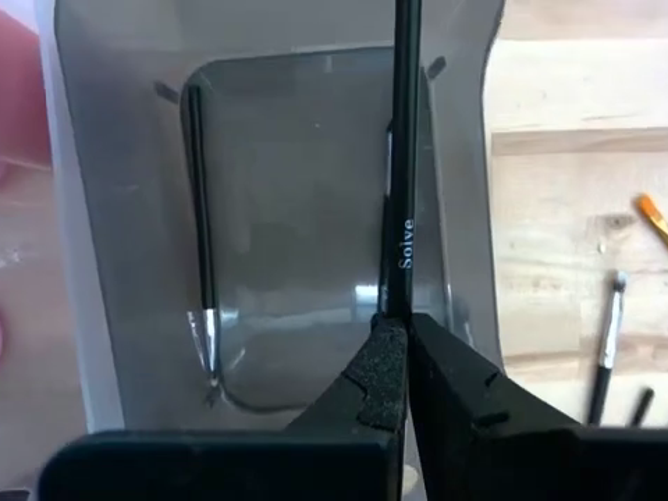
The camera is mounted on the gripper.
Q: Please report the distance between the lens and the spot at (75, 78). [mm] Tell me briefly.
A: Looks like 147 millimeters.
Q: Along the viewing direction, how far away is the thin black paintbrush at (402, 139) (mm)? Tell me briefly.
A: Its depth is about 106 millimeters.
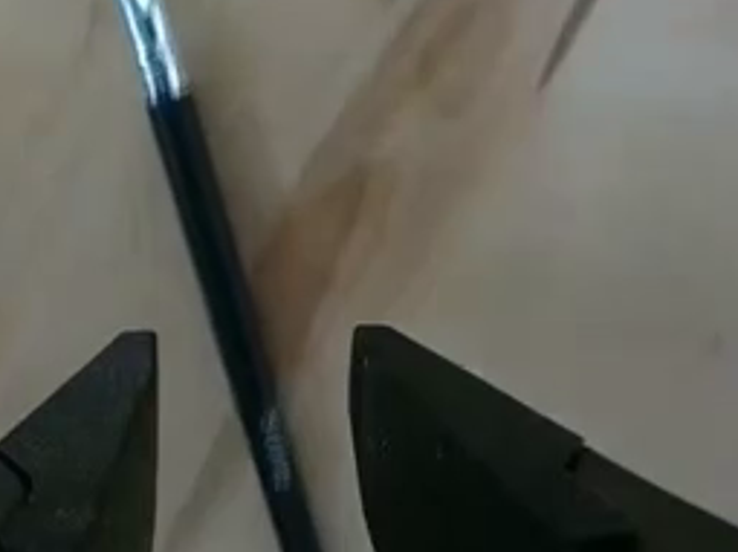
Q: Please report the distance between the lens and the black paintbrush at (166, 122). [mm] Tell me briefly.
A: Looks like 118 millimeters.
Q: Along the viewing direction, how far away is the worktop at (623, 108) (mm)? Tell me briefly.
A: Its depth is about 123 millimeters.
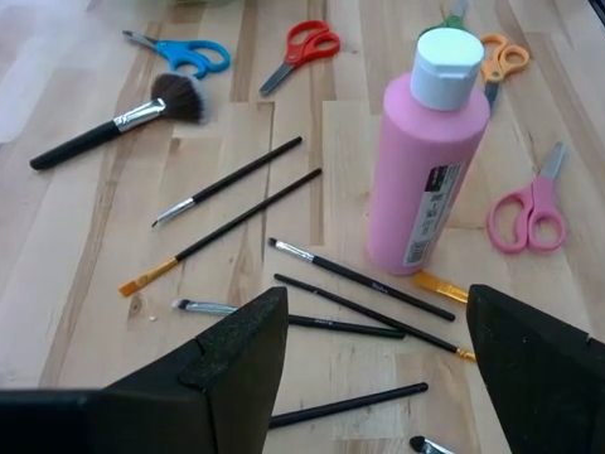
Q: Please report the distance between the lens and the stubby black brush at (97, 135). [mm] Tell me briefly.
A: Looks like 365 millimeters.
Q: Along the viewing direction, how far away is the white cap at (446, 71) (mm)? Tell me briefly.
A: Its depth is about 156 millimeters.
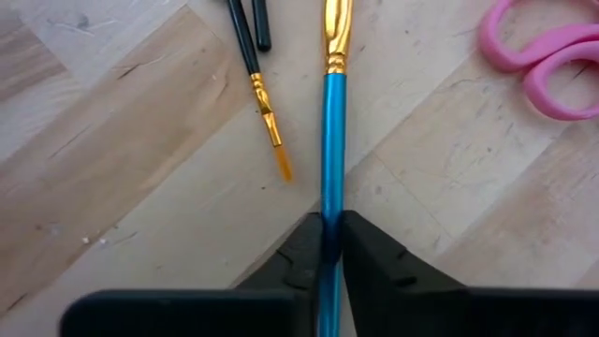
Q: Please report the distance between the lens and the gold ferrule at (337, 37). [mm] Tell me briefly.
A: Looks like 103 millimeters.
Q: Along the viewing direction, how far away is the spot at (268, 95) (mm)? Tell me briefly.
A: Its depth is about 105 millimeters.
